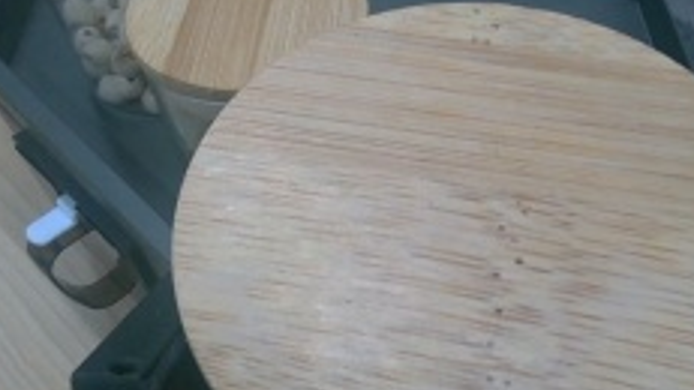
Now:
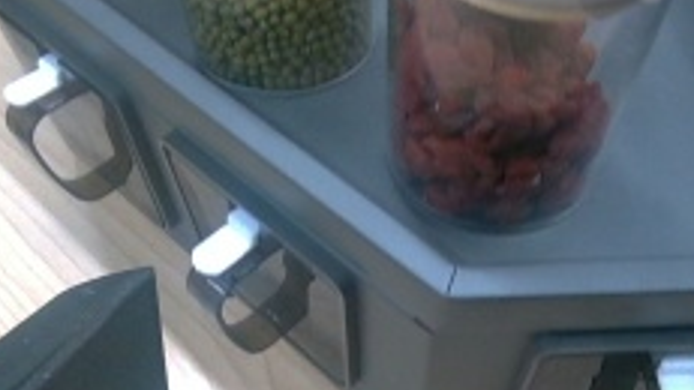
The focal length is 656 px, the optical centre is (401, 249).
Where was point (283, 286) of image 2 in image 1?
out of view
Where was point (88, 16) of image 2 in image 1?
[103, 187]
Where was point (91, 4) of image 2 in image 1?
[105, 173]
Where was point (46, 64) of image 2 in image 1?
[63, 204]
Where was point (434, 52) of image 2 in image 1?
hidden
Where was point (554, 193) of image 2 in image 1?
hidden
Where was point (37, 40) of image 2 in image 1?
[54, 182]
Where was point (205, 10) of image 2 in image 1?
hidden
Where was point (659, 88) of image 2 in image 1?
hidden
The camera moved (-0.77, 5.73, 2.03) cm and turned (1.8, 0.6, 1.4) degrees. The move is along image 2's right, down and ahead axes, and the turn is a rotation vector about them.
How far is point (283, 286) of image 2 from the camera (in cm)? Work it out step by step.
Same point in image 1: out of view, so can't triangulate
Depth by eye ≈ 21.5 cm
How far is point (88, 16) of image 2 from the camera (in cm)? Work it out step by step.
Same point in image 1: (103, 187)
Lens distortion: small
With the camera's turn undone = (103, 187) rotated by (-1.8, -0.6, -1.4) degrees = (94, 215)
Parallax in y = 215 - 16 = 199 px
Pixels from centre = 215 - 249 = -34 px
Depth = (focal length * move down - pixels from centre * move ahead) / parallax = (656 * 5.73 - (-34) * 2.03) / 199 = (3758.88 - (-69.02)) / 199 = 3827.9 / 199 = 19.2 cm
